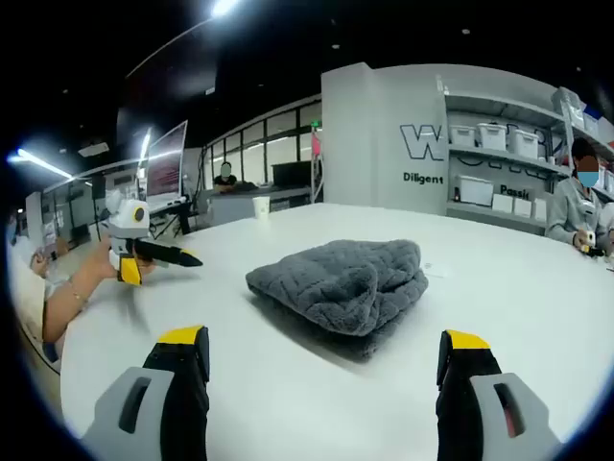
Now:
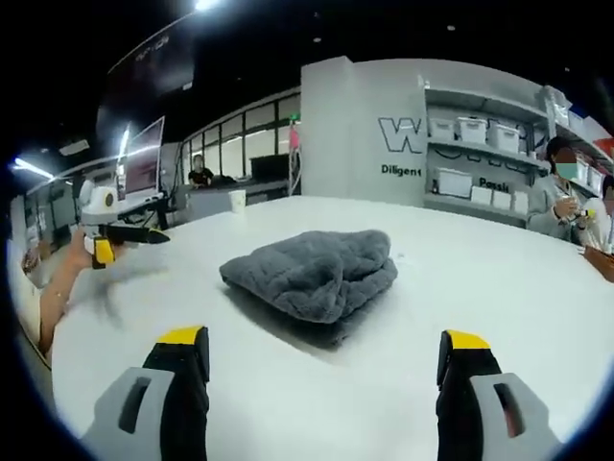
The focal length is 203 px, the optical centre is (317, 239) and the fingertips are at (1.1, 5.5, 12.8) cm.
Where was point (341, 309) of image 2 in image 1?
[374, 321]
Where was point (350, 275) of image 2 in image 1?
[383, 286]
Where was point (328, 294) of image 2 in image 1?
[363, 306]
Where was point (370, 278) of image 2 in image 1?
[402, 289]
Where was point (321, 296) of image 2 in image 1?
[357, 308]
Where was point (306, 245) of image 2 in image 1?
[338, 255]
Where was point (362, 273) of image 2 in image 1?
[394, 284]
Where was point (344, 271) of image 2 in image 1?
[378, 282]
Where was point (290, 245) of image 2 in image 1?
[320, 254]
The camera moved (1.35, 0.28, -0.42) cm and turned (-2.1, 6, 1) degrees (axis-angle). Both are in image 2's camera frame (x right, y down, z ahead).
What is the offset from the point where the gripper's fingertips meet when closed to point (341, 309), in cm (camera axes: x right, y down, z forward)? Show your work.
Same point in image 1: (374, 321)
Lens distortion: too large to triangulate
Depth by eye ~ 17.3 cm
Right of the camera ~ 2.1 cm
Down from the camera ~ 6.3 cm
From the fingertips = (right, down, depth) - fingertips = (2.1, 6.3, 17.3) - (1.1, 5.5, 12.8) = (1.0, 0.8, 4.5) cm
Is that point where the fingertips would close? no
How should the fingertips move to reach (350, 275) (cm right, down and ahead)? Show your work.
Same point in image 1: (383, 286)
Lens distortion: too large to triangulate
Depth by eye ~ 21.5 cm
Right of the camera = (x - centre x) * depth / focal length = (350 - 317) * 21.5 / 203 = 3.5 cm
Down from the camera = (y - centre y) * depth / focal length = (275 - 239) * 21.5 / 203 = 3.8 cm
From the fingertips = (right, down, depth) - fingertips = (3.5, 3.8, 21.5) - (1.1, 5.5, 12.8) = (2.4, -1.7, 8.7) cm
Is that point where the fingertips would close? no
